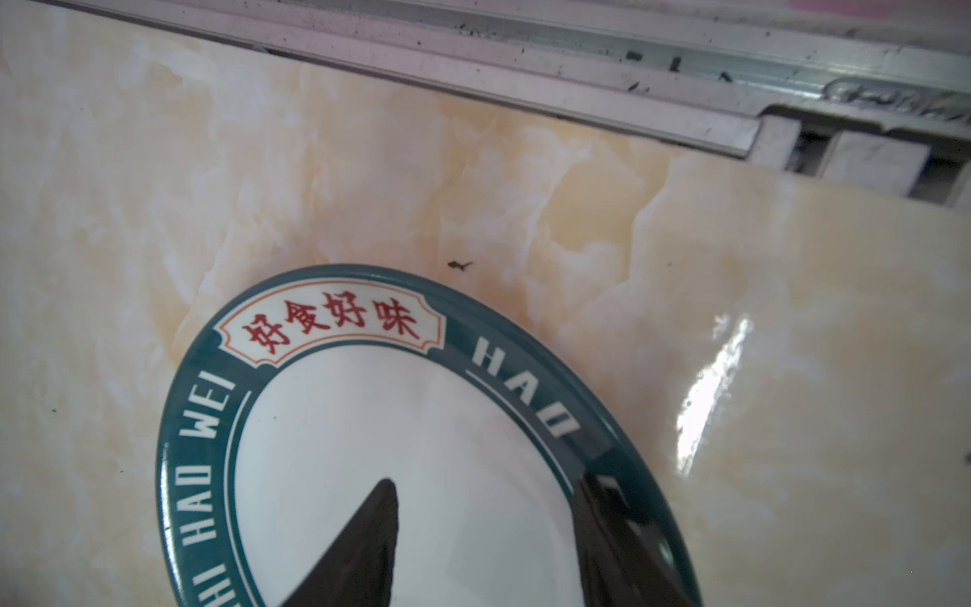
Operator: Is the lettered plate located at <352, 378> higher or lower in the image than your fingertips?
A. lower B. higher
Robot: B.
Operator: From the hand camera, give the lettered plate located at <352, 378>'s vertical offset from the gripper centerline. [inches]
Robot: 0.2 inches up.
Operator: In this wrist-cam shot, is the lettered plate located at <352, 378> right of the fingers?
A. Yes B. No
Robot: B.
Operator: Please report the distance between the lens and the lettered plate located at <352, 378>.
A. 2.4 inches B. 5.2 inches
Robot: B.
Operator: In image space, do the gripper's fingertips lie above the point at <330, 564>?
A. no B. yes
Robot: B.
